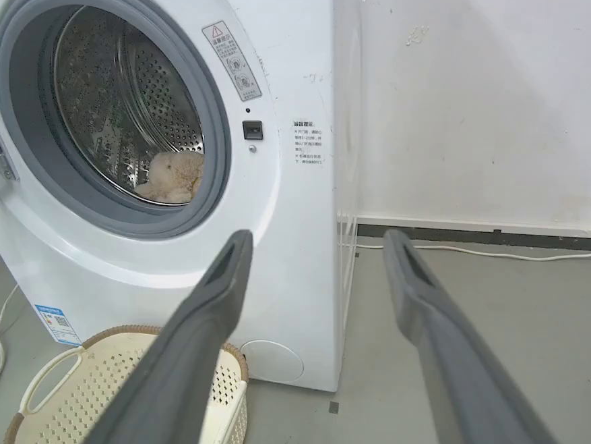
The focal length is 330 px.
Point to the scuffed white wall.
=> <519, 83>
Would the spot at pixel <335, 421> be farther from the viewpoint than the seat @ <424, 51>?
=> The camera can't see the seat from here.
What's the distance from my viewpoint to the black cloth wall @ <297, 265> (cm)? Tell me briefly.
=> The camera can't see the black cloth wall from here.
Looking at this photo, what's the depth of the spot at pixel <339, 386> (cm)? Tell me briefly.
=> The camera is 61.2 cm from the spot at pixel <339, 386>.
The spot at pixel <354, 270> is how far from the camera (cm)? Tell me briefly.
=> Maybe 89.7 cm.
